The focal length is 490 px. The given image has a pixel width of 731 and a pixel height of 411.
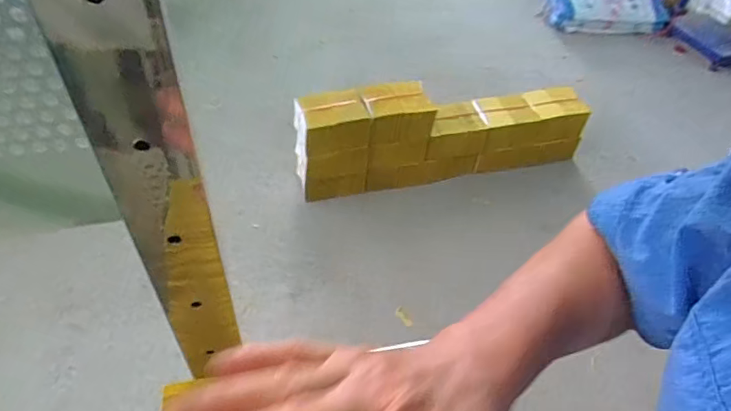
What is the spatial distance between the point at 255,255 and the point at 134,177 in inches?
52.99

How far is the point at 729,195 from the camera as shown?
281mm

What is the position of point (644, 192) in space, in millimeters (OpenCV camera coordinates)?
(203, -9, 365)

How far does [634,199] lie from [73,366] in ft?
4.45

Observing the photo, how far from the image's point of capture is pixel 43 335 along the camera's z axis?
1.27m

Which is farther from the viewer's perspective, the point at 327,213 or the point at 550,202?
the point at 550,202

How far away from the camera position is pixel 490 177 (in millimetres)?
1895

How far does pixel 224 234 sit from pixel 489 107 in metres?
1.04

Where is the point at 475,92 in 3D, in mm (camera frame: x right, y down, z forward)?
(603, -618, 2740)

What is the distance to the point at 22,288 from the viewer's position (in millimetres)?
1342

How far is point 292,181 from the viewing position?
176.9cm

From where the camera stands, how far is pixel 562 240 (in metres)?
0.39

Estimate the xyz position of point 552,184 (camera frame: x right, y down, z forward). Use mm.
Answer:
(745, -84, 1988)

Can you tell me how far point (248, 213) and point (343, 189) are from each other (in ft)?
1.09

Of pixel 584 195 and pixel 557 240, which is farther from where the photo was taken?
pixel 584 195

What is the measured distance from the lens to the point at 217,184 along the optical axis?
1.65m

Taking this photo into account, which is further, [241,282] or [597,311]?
[241,282]

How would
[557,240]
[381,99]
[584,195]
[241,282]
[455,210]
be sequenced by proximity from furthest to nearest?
[584,195] > [455,210] > [381,99] > [241,282] > [557,240]

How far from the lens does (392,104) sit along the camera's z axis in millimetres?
1568

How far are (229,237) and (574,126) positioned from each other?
4.451 ft

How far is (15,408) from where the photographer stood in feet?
3.79

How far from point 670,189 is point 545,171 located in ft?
5.55

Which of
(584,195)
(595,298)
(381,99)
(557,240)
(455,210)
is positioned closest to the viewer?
(595,298)
